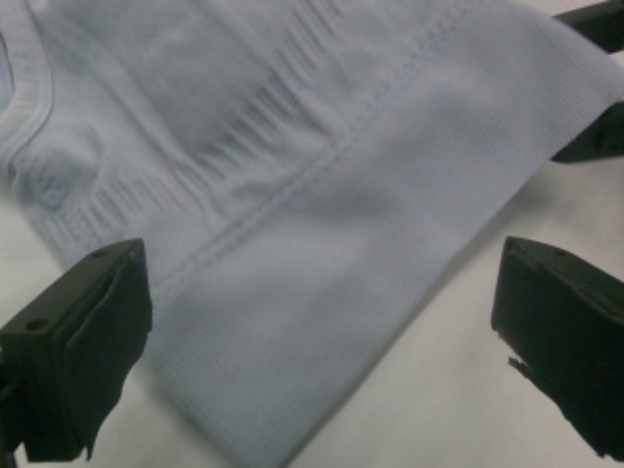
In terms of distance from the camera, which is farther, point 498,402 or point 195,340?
point 498,402

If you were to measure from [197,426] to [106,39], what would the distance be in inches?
5.34

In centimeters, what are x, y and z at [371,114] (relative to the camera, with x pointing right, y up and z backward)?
(2.0, 4.1, -14.7)

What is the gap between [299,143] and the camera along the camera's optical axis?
14.4 centimetres

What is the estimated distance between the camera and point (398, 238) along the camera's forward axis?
0.144 meters

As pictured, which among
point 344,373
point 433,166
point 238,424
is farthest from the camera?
point 433,166

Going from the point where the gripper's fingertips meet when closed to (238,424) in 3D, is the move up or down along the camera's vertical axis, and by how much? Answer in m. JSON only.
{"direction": "down", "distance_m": 0.037}

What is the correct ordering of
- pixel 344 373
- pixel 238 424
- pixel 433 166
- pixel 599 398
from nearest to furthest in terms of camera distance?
1. pixel 599 398
2. pixel 238 424
3. pixel 344 373
4. pixel 433 166

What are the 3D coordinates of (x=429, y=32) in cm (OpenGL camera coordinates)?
(4.1, 7.1, -15.1)

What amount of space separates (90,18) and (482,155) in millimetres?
150

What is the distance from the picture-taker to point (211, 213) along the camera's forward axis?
0.137 meters

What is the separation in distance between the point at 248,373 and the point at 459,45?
0.130m

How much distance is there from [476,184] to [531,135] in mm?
26

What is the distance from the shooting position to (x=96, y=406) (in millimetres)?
66

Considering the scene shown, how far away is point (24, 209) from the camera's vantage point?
138 mm

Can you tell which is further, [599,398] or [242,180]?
[242,180]

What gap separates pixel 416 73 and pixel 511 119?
0.038 meters

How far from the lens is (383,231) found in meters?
0.144

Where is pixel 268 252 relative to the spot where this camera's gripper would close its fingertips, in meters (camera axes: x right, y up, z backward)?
(-0.015, 0.002, -0.020)

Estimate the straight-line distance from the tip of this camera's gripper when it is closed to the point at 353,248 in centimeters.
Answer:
3.1

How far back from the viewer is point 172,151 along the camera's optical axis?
5.63 inches

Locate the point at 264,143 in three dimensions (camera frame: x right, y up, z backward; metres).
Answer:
(-0.017, 0.031, -0.145)

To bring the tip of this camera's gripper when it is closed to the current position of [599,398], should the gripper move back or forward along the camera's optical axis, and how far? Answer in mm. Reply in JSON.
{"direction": "back", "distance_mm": 43}

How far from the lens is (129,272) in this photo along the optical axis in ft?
0.258

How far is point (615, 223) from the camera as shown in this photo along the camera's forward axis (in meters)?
0.204

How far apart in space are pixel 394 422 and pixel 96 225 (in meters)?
0.110

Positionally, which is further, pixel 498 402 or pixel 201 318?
pixel 498 402
